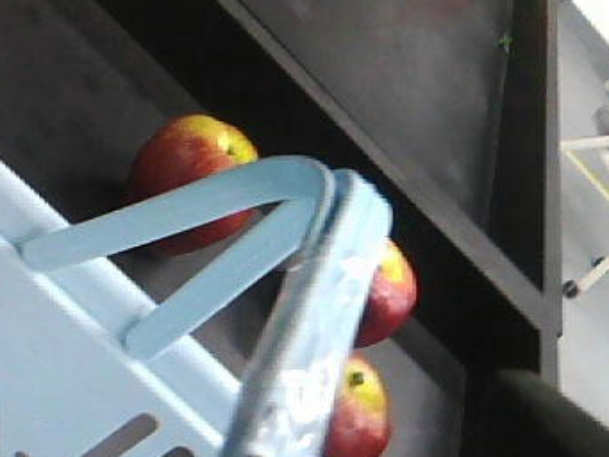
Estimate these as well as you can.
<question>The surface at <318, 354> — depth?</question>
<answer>15.7cm</answer>
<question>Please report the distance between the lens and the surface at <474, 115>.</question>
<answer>105.6cm</answer>
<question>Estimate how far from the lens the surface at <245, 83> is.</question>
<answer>64.0cm</answer>
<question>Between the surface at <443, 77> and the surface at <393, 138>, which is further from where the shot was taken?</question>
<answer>the surface at <443, 77></answer>
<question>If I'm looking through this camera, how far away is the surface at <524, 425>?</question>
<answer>10.6cm</answer>
